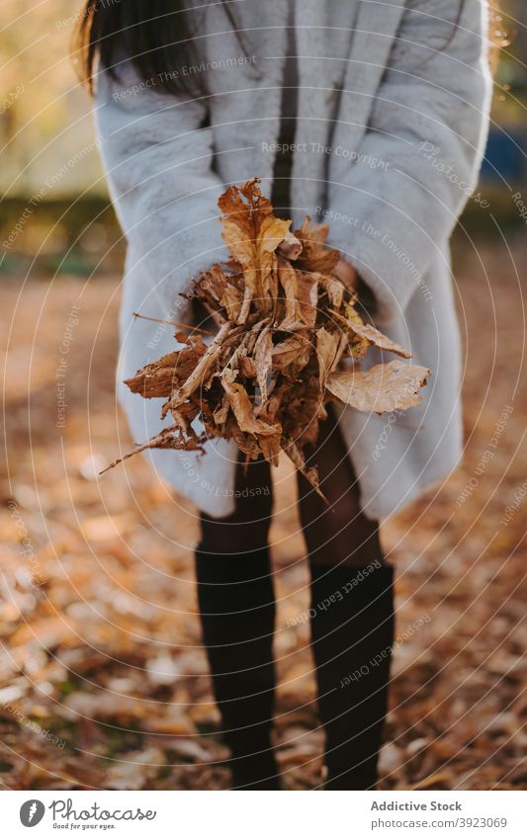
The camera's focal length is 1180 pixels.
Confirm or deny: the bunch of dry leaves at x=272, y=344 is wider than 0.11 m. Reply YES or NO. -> YES
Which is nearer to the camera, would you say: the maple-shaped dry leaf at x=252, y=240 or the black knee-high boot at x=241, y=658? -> maple-shaped dry leaf
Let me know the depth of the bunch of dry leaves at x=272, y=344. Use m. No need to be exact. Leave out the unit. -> 1.3
